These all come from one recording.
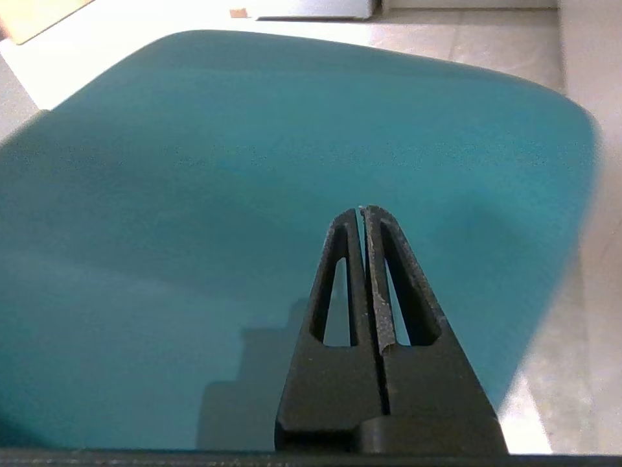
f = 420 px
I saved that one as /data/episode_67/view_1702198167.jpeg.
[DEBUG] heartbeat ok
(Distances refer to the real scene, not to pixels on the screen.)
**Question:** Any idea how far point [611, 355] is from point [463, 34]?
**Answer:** 141.7cm

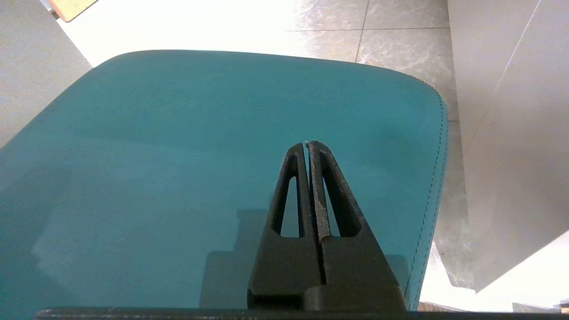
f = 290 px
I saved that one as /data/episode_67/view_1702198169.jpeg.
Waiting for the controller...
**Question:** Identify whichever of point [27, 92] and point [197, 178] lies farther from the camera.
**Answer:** point [27, 92]

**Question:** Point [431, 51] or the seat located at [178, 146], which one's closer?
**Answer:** the seat located at [178, 146]

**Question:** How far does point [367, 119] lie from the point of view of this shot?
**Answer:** 21.9cm

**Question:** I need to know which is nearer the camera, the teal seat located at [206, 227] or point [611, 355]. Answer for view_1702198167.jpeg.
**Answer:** the teal seat located at [206, 227]

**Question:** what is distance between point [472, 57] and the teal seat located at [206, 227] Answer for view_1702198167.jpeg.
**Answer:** 158.7cm

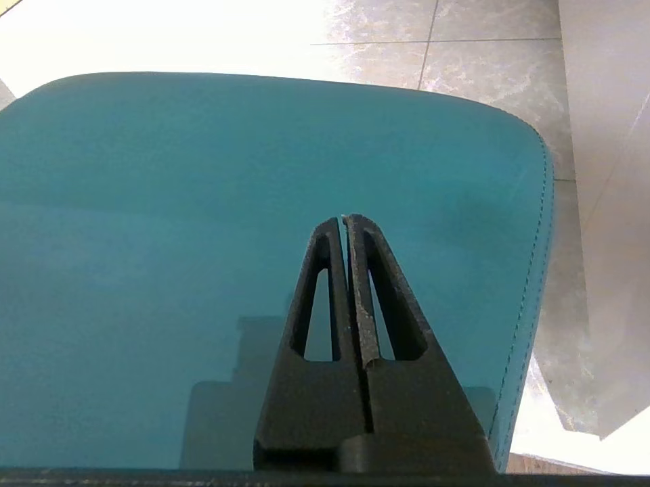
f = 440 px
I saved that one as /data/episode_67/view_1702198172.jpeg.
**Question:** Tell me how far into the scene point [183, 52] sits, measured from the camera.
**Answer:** 161.0cm

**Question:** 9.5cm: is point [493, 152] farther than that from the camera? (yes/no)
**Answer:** yes

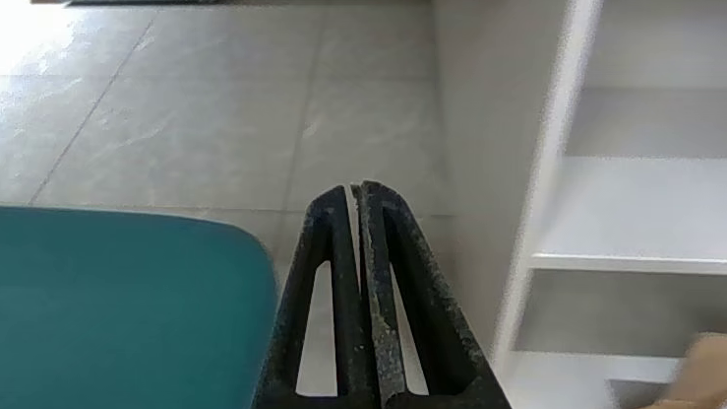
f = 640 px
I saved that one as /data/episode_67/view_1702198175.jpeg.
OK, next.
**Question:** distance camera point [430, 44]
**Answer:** 196.5cm

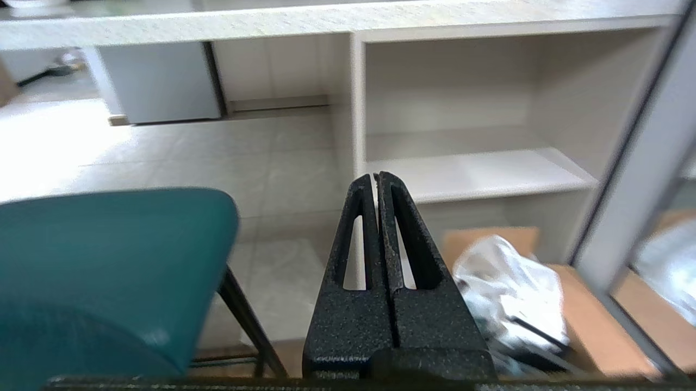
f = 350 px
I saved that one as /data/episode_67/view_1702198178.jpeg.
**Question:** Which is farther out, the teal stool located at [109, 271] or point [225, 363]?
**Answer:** point [225, 363]

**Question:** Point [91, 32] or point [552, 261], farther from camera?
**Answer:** point [552, 261]

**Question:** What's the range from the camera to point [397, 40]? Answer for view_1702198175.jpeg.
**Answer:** 199.6cm

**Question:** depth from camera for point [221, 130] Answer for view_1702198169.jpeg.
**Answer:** 23.7cm

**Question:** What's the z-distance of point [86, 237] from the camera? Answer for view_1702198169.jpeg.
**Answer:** 19.7cm

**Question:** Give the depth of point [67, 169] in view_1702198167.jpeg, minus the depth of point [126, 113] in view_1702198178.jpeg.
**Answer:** -198.5cm

